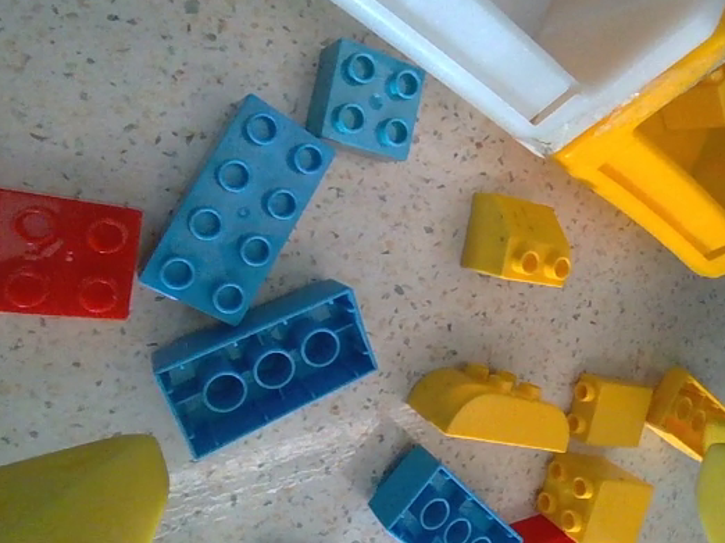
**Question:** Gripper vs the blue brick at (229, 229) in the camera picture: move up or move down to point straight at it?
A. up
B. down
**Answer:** A. up

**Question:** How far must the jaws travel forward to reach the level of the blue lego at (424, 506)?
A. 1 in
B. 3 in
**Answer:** B. 3 in

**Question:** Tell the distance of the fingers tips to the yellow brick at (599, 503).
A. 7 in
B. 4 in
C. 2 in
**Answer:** A. 7 in

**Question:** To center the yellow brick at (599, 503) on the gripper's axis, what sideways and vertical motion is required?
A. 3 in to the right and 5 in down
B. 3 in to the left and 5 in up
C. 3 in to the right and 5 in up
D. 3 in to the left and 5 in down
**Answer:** A. 3 in to the right and 5 in down

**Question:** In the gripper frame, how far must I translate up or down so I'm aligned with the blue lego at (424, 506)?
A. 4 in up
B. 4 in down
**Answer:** B. 4 in down

